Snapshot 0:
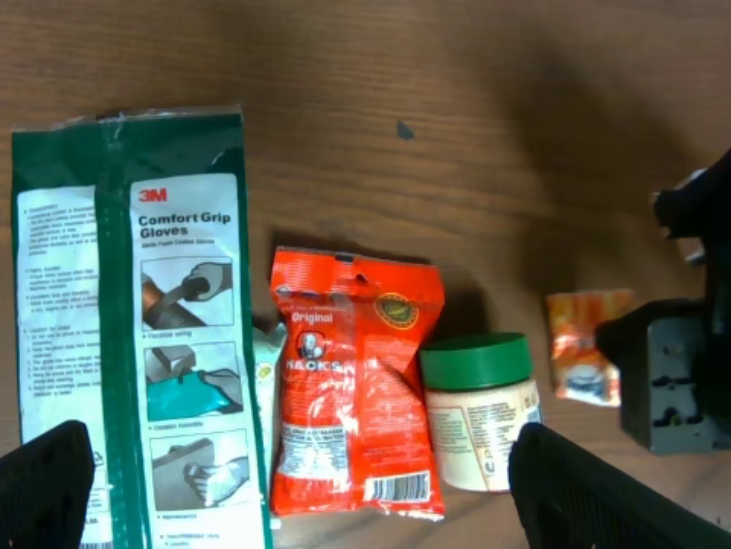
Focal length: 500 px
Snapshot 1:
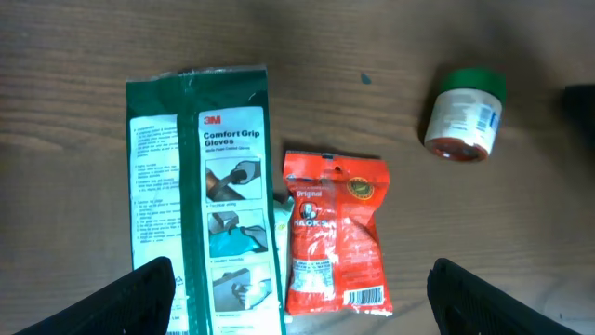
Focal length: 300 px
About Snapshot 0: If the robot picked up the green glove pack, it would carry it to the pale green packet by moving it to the right in the frame.
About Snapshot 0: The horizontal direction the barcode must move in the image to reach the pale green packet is left.
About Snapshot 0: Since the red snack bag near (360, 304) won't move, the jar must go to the left in the image to meet it.
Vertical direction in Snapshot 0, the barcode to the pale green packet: up.
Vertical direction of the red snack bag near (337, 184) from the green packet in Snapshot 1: down
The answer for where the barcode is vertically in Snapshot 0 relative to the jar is down.
